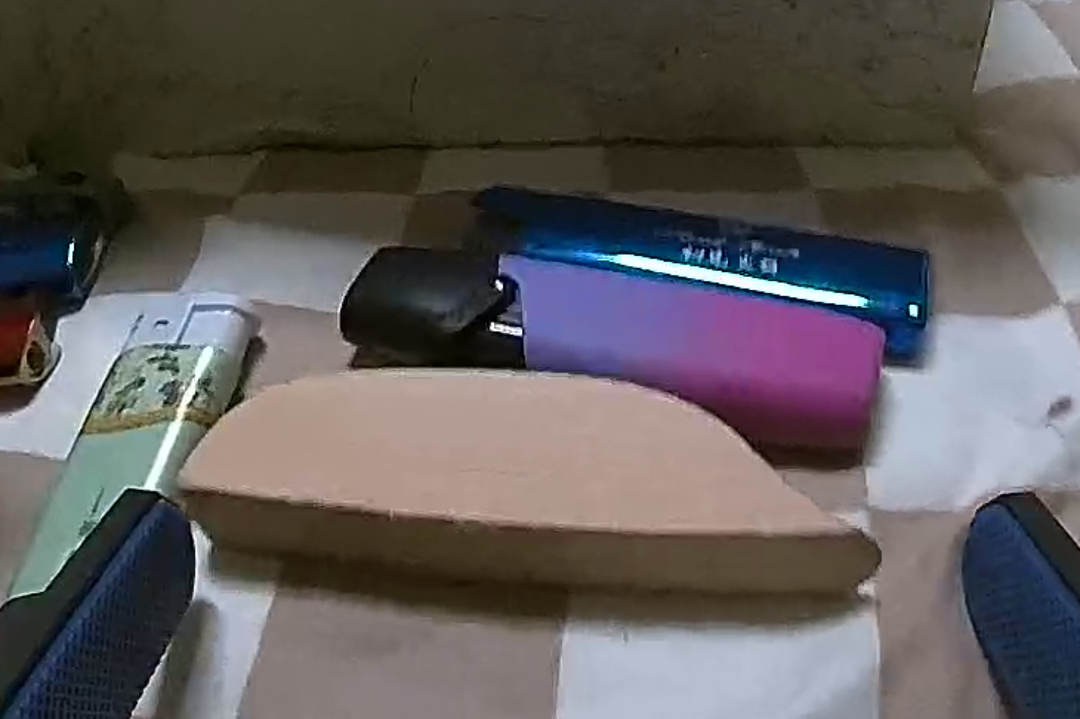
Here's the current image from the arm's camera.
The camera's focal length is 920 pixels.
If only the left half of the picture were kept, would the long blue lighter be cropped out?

Yes

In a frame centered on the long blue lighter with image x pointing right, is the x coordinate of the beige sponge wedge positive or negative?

Negative

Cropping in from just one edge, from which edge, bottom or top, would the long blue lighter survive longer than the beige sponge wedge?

Bottom

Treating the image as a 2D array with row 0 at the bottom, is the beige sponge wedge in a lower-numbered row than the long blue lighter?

Yes

